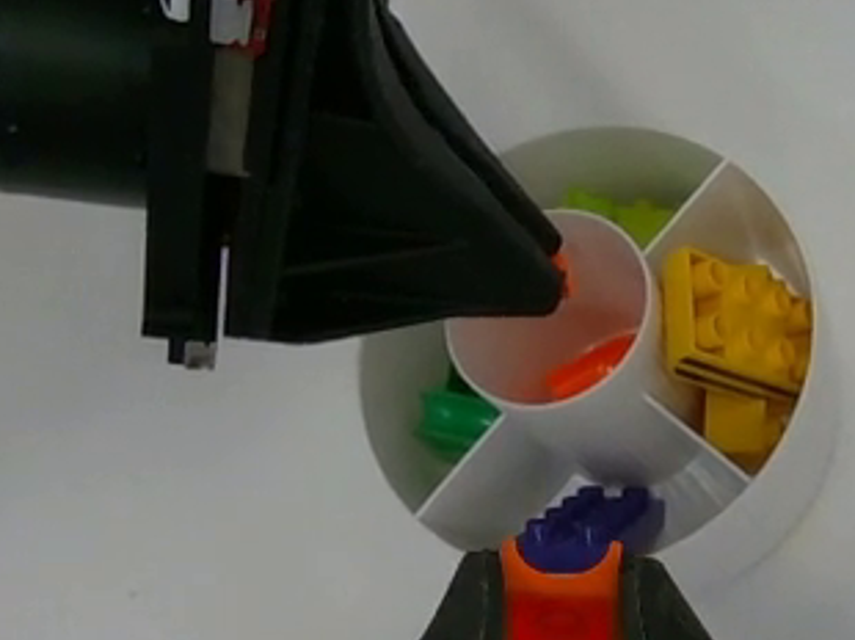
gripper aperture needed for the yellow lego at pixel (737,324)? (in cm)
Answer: That'd be about 3.6 cm.
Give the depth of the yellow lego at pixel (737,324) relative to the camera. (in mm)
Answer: It's 314 mm away.
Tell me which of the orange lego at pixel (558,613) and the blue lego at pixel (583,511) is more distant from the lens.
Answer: The blue lego is the farther one.
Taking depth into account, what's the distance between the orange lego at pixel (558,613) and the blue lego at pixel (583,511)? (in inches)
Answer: I get 8.1 in.
